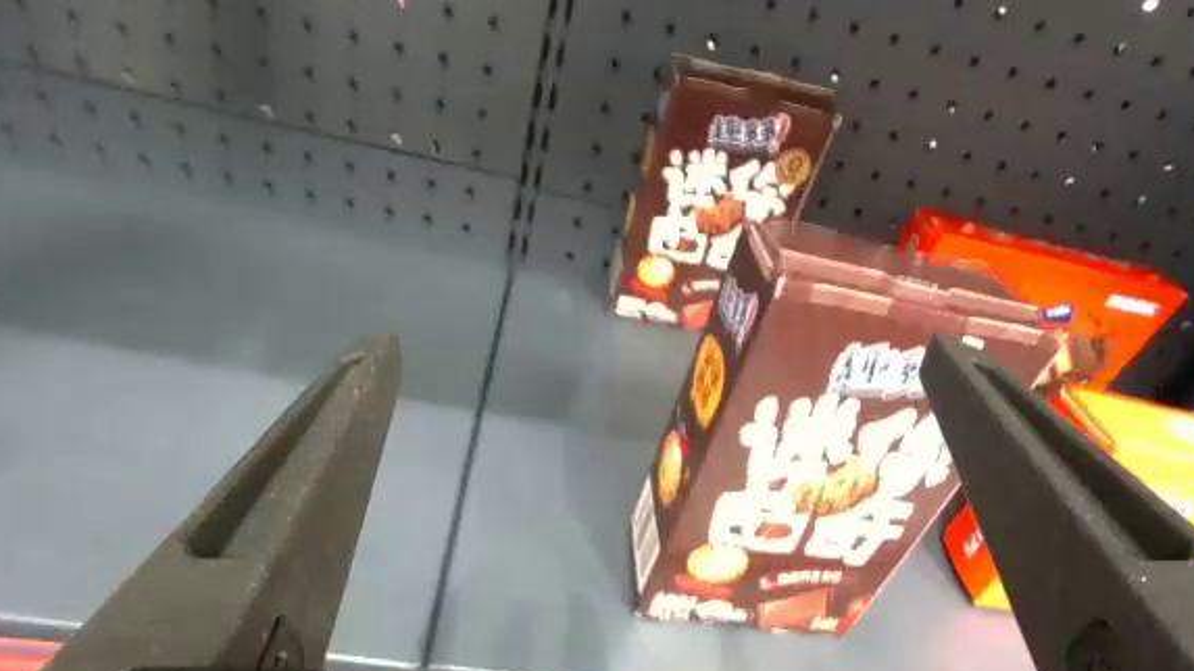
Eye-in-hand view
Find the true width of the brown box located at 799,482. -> 9.5 cm
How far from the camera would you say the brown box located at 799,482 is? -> 21.8 cm
